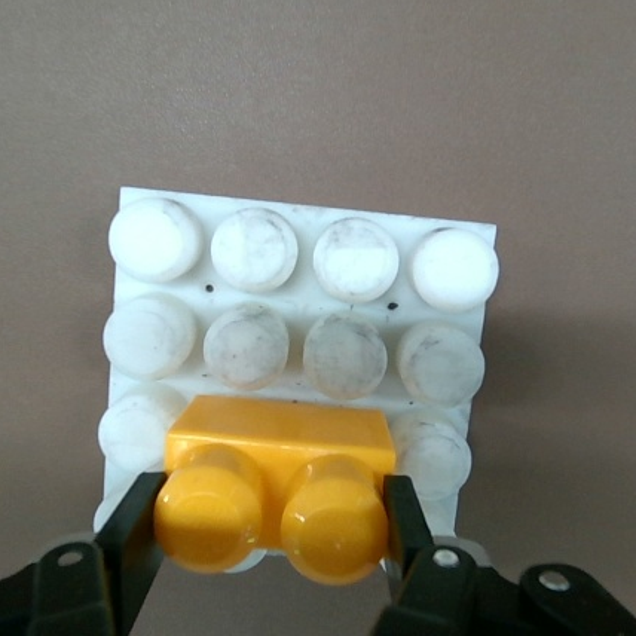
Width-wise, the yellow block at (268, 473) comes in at 5 centimeters.
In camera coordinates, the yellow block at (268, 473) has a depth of 15 centimeters.
